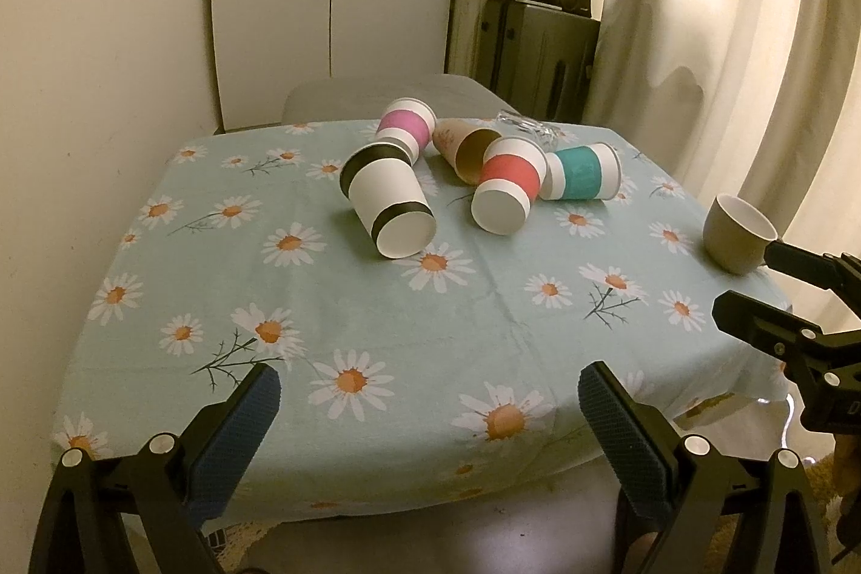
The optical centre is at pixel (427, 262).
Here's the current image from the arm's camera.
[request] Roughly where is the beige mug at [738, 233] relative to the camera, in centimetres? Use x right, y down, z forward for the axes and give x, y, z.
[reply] (34.3, -3.4, 31.7)
